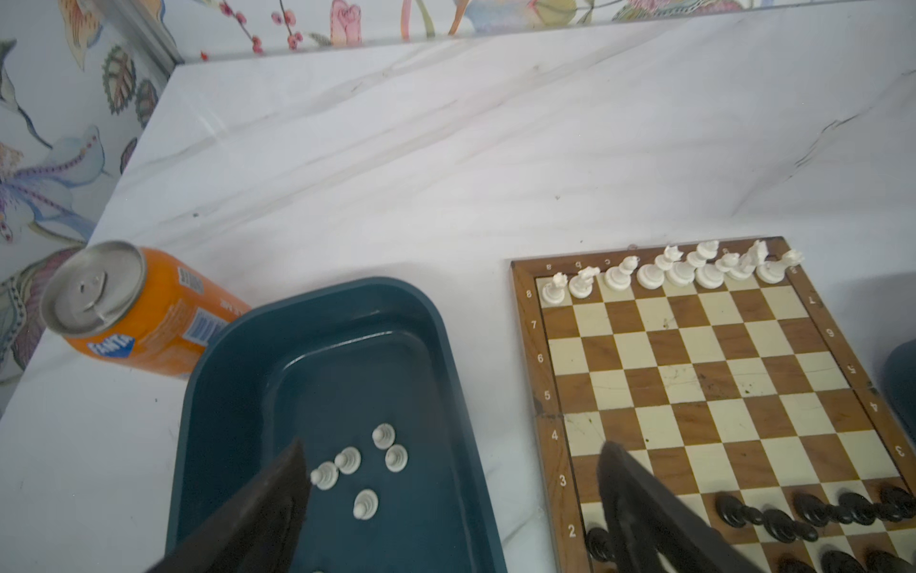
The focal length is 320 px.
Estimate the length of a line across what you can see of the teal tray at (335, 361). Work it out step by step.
Real size ≈ 16.9 cm
Opposite edges: (181, 425), (469, 425)
Size in pixels = 469 − 181 = 288 px
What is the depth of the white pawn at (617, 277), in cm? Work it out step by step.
Real size ≈ 2.6 cm
Opposite edges: (613, 289), (626, 257)
Size in pixels = √((626 − 613)² + (289 − 257)²) = 35 px
Distance = focal length × real size ÷ size in pixels = 320 × 2.6 ÷ 35 = 23.8 cm
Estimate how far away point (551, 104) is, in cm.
39.1
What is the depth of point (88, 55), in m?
0.399
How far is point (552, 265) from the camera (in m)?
0.280
